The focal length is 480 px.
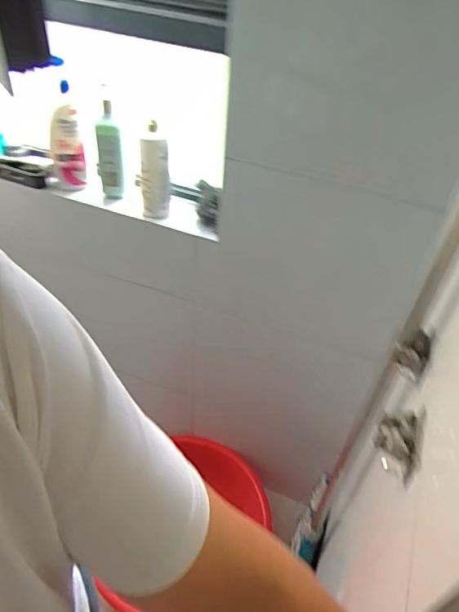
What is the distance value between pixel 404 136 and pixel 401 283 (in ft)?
1.540

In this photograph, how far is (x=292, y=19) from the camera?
2.777ft

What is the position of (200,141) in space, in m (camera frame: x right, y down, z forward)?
(-0.072, -0.406, 1.186)

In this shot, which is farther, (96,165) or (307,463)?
(307,463)

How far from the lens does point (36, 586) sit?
243 mm

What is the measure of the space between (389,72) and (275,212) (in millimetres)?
406

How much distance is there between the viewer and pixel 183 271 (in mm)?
1193

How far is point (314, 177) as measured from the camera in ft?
3.076

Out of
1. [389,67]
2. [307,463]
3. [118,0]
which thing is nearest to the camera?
[118,0]

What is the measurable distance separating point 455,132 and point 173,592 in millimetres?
1428

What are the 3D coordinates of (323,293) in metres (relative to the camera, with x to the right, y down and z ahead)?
(0.223, -0.030, 1.144)

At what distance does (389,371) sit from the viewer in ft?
2.165

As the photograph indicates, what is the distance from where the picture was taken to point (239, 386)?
1409 mm

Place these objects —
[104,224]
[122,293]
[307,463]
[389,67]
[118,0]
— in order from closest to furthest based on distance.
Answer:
[118,0] → [389,67] → [104,224] → [122,293] → [307,463]

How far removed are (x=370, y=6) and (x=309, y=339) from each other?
0.733m

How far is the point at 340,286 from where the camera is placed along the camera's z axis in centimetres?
112.3

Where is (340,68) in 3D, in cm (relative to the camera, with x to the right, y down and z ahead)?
(24.0, -51.6, 104.2)

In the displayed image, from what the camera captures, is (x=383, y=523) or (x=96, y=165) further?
(x=96, y=165)

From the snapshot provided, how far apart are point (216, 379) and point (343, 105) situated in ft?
2.670

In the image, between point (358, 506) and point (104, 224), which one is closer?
point (358, 506)

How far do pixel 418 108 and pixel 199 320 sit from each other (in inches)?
30.20

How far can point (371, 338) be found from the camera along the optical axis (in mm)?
1183

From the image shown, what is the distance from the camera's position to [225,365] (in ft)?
4.521
